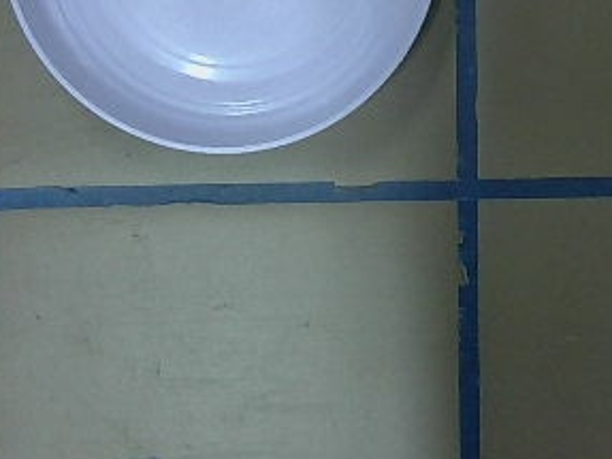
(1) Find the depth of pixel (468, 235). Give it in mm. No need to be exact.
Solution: 479 mm
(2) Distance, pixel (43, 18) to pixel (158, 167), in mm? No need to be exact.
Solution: 88 mm
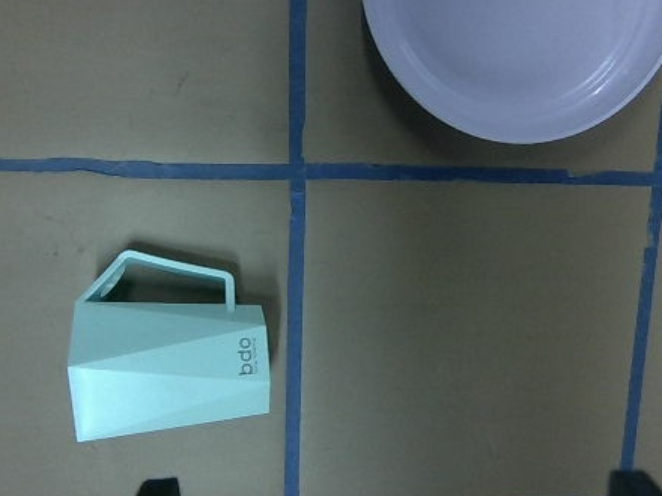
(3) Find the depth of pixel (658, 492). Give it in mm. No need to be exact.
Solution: 133 mm
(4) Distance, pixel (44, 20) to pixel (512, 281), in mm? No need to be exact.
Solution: 332 mm
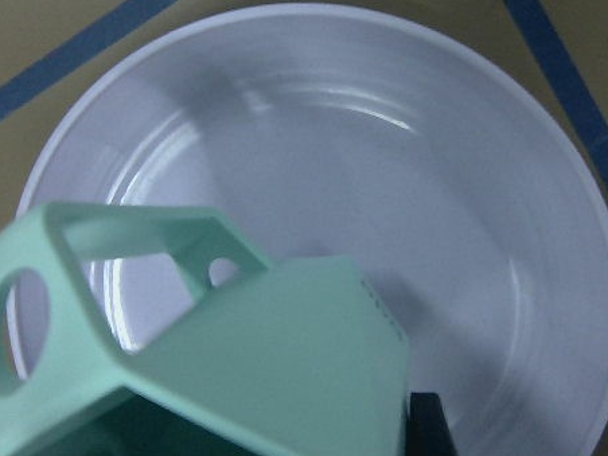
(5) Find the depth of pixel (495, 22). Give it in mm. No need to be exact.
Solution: 197 mm
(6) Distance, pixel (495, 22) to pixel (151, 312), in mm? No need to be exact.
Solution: 155 mm
